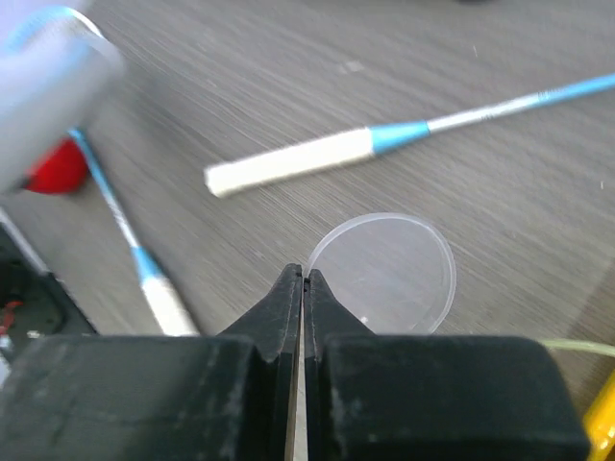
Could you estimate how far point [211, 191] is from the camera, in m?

I'd say 0.386 m.

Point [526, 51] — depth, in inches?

Roughly 12.3 in.

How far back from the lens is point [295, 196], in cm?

The depth is 35.4 cm.

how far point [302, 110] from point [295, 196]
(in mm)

My estimate is 89 mm.

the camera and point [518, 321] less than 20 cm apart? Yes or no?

no

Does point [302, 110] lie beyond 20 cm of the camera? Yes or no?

yes

